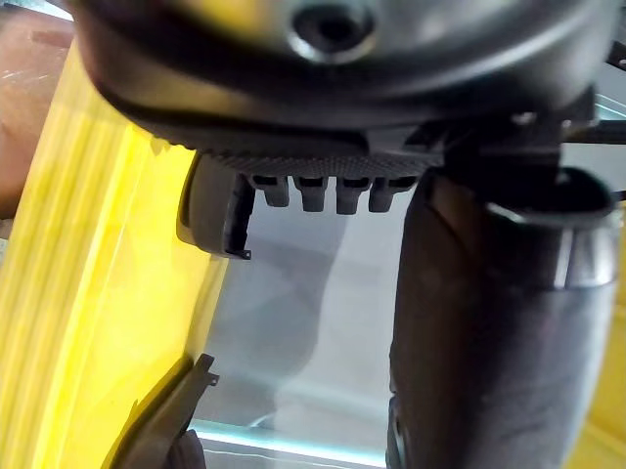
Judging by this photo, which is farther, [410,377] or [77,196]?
[77,196]

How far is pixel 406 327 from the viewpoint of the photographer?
0.213 feet

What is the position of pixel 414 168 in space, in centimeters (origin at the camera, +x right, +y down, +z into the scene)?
(2.0, -1.9, 6.7)

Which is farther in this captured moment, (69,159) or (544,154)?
(69,159)

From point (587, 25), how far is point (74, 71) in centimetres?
21.7

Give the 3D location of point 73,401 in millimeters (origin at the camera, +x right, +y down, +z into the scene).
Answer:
(-153, 92, 175)

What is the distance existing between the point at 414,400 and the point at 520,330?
3.1cm

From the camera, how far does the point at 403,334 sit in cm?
6.6

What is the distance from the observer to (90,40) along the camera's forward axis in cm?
4.3

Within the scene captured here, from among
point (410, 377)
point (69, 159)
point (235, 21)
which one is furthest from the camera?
point (69, 159)

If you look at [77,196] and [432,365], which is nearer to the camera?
[432,365]

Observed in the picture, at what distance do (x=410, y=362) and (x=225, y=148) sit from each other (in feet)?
0.196

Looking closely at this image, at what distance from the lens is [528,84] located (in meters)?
0.043

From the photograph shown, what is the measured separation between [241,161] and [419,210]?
1.67 inches

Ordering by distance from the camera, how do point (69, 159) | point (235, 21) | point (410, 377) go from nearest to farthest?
point (235, 21) < point (410, 377) < point (69, 159)

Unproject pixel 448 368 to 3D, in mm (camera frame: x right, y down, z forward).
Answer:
(22, 21, 52)

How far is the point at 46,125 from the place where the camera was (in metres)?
0.156

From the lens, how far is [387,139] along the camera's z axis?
52mm

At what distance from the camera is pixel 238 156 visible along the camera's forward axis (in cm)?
6.5

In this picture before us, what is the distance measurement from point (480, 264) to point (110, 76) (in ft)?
0.214

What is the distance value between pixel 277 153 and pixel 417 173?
1.37 inches

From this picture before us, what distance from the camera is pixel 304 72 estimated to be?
4.3 centimetres

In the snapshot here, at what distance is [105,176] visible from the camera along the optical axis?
16.1 cm
